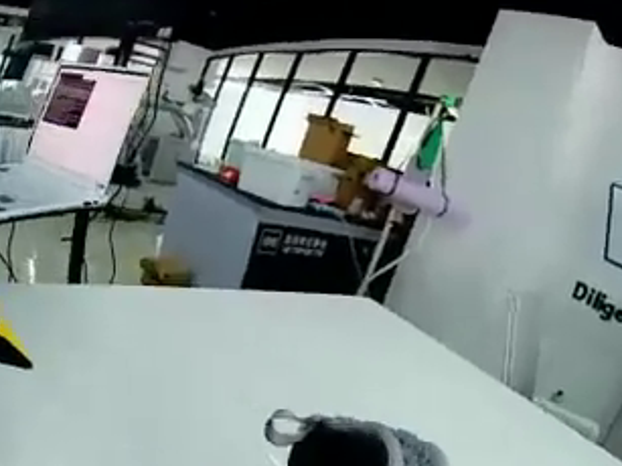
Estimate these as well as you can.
Of the two, point (600, 189) and point (43, 300), the one nearest the camera is point (43, 300).
The segment joining point (521, 25) and point (373, 102) has a length of 2.12 m.
In this image, the depth of point (600, 371) is roughly 1.97 m.
